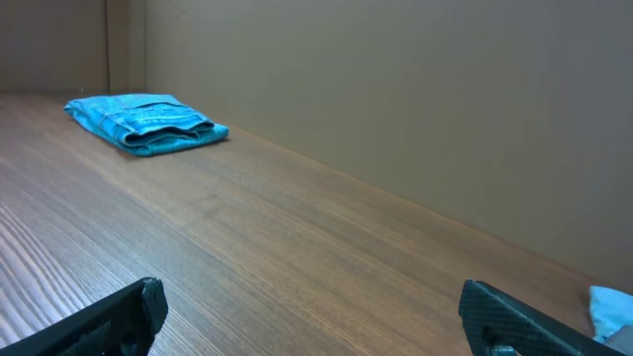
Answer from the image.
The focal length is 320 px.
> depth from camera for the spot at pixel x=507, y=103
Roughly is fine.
51 cm
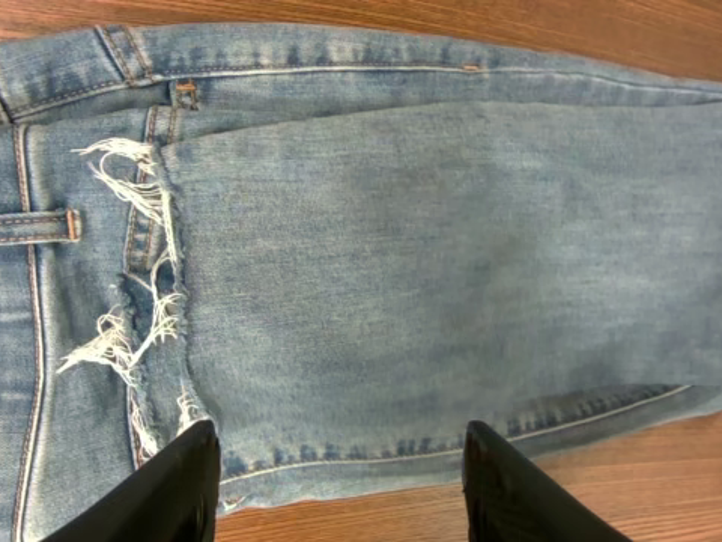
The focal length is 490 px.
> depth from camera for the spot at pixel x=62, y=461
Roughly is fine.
22 cm
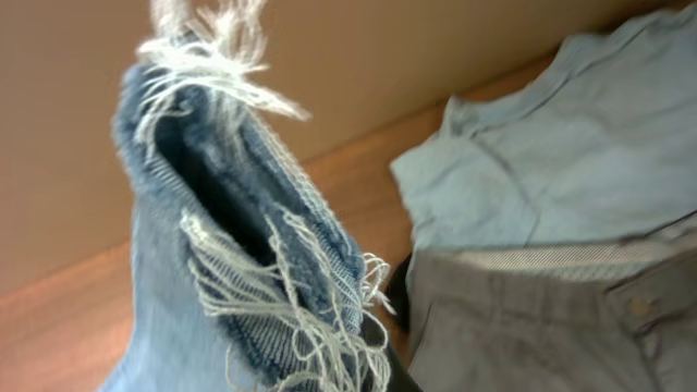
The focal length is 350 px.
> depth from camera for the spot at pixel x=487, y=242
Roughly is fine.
39 cm
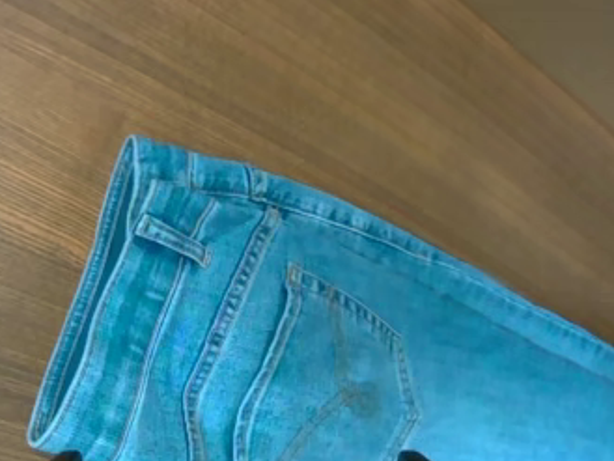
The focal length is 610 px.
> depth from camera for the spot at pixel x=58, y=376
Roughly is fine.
31 cm
